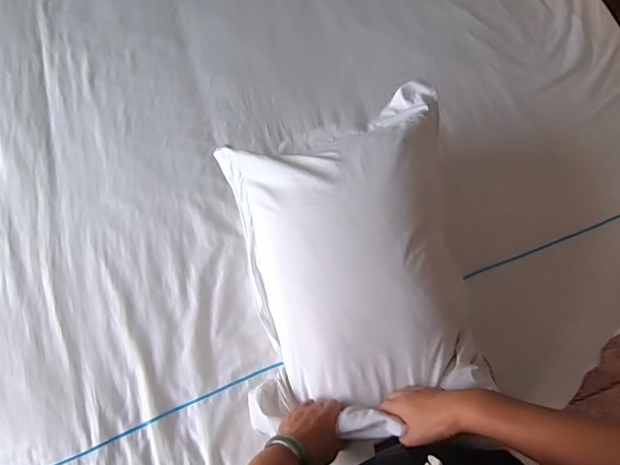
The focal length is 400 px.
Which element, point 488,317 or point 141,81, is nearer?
point 488,317

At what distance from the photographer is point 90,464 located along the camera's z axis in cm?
72.1

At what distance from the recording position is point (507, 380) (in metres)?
0.857

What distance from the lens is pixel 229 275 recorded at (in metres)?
0.844

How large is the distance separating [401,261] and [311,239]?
156 mm

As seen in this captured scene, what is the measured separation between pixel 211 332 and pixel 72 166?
522 mm

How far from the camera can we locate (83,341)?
31.16 inches

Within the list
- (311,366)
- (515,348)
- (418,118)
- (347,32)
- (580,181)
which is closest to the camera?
(311,366)

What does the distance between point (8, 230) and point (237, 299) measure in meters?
0.530

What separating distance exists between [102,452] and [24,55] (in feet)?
3.407

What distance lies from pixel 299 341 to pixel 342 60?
80.7 cm

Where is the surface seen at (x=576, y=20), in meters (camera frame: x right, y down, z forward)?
(0.781, -0.622, 1.180)

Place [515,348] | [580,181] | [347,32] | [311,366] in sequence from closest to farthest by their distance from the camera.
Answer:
[311,366] < [515,348] < [580,181] < [347,32]

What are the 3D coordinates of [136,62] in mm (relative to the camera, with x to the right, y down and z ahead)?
(-467, -457, 1082)

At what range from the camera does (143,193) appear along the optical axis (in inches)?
35.75

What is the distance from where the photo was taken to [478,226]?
0.914 m

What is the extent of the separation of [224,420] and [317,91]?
811mm

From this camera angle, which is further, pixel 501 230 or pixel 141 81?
pixel 141 81

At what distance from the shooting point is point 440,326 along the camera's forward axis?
0.609 m

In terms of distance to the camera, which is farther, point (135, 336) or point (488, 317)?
point (488, 317)

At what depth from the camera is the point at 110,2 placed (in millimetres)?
1168

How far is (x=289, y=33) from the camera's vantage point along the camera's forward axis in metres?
1.146

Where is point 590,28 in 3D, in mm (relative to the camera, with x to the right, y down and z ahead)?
(815, -592, 1170)
